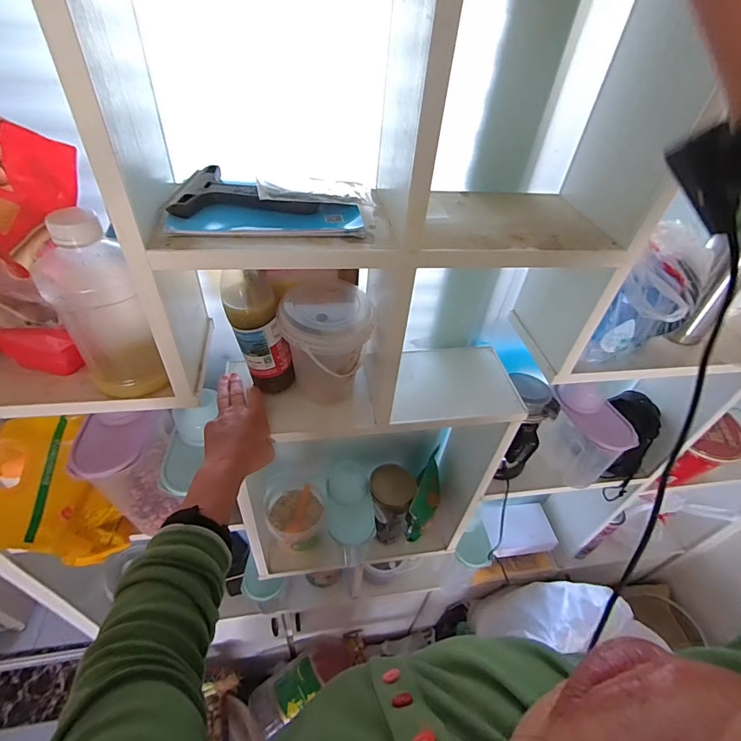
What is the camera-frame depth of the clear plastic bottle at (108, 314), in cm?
42.4
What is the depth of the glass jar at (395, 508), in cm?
90.9
